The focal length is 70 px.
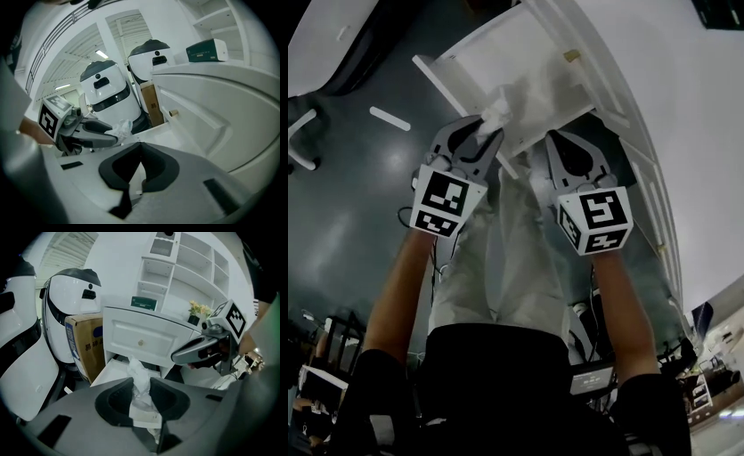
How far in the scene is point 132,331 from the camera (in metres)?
0.270

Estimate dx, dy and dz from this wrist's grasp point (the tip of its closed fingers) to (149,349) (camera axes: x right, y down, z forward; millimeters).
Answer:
(33, -27, 185)

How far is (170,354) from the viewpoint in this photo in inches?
11.24

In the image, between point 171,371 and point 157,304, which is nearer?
point 157,304

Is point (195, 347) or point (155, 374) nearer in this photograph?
point (195, 347)

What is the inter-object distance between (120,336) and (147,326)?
0.129 metres

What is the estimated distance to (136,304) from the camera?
38.6 centimetres

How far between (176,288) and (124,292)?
631 millimetres

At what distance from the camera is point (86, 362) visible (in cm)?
36.2

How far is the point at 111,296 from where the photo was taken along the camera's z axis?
29.64 inches

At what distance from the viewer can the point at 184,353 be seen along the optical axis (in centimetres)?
12.0

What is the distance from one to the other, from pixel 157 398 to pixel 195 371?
94.5cm

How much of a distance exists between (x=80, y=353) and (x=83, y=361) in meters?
0.065

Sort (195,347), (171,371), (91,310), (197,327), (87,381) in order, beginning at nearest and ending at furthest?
(195,347), (197,327), (87,381), (91,310), (171,371)

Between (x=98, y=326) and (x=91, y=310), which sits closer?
(x=98, y=326)

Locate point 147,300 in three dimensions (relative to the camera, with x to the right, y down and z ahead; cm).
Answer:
(4.8, -26.5, 36.4)

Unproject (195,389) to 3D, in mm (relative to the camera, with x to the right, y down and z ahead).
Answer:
(51, 43, 43)

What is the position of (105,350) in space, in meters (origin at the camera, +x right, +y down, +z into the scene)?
(-0.207, 0.042, 0.362)

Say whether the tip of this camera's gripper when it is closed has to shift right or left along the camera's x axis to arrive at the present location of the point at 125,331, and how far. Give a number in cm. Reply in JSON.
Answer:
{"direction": "left", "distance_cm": 7.2}

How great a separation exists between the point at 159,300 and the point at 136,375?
2.748 ft

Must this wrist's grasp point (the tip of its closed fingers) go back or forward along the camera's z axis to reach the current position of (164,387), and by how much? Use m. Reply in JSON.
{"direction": "back", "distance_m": 0.046}

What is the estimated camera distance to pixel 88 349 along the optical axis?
35.0 cm

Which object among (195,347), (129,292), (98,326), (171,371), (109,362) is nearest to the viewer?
(195,347)

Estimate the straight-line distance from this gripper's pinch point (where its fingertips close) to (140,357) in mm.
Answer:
211

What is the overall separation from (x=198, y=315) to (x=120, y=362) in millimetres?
898

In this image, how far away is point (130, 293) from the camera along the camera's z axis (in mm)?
705

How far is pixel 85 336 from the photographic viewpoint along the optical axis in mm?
301
